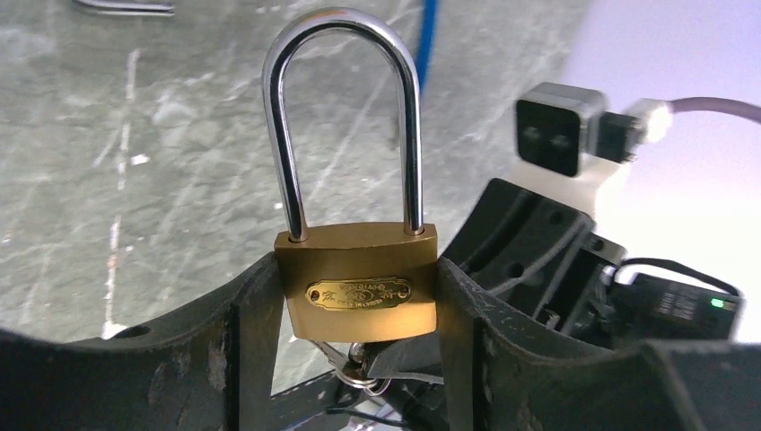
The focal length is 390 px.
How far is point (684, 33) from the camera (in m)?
0.568
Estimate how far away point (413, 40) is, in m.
0.359
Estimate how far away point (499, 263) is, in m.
0.184
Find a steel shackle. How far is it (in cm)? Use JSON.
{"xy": [331, 20], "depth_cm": 9.6}
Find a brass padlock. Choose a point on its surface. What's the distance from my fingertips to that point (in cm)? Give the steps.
Where the fingertips would meet: pixel (363, 263), depth ≈ 14.9 cm
Brass padlock: pixel (357, 267), depth ≈ 13.0 cm
Ahead = object depth - fingertip depth = 13.0 - 14.9 = -1.9 cm
Right of the fingertips ≈ -0.1 cm
Down from the fingertips ≈ -0.1 cm
Straight-line distance = √(ahead² + right² + down²) = √((-1.9)² + (-0.1)² + (-0.1)²) = 1.9 cm
